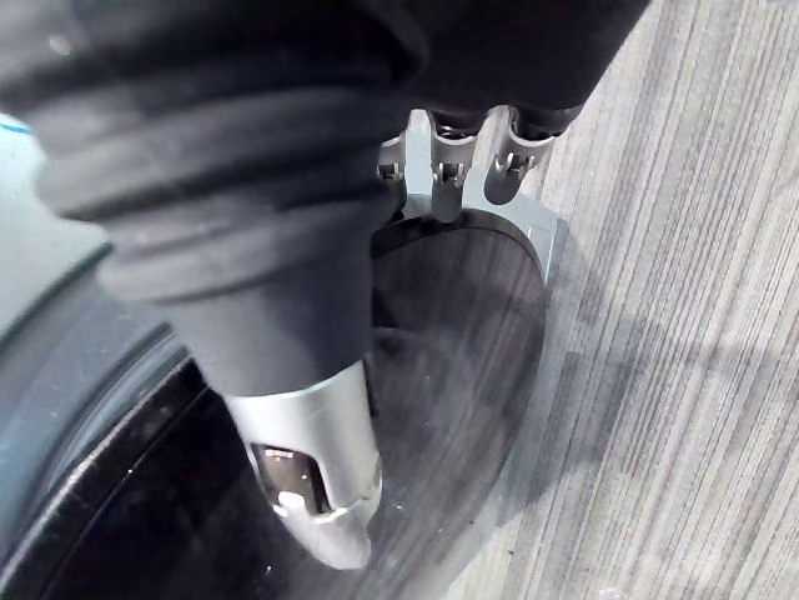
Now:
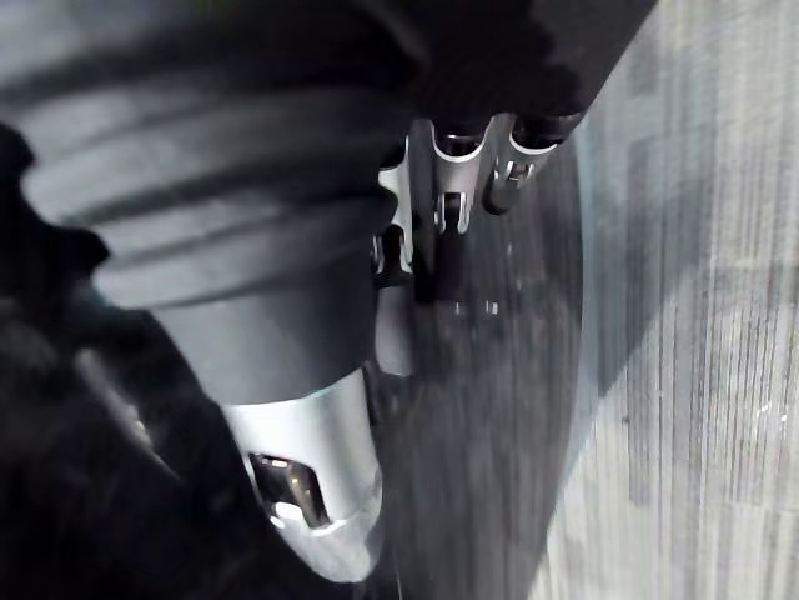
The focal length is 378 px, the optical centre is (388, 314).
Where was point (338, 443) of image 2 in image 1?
on the gripper
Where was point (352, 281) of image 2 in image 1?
on the gripper
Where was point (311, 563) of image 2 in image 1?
on the gripper
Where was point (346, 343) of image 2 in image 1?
on the gripper
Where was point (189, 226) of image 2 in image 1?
on the gripper
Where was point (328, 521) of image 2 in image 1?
on the gripper
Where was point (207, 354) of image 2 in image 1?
on the gripper
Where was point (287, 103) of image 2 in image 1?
on the gripper
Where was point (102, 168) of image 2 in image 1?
on the gripper
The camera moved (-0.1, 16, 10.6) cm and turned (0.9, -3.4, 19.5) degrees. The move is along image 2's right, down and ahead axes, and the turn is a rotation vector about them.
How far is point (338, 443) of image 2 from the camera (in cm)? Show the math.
Match in image 1: it moves with the camera, so can't triangulate
Depth by eye ~ 6.7 cm
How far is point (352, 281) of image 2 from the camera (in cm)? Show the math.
Match in image 1: it moves with the camera, so can't triangulate
Depth by eye ~ 6.0 cm
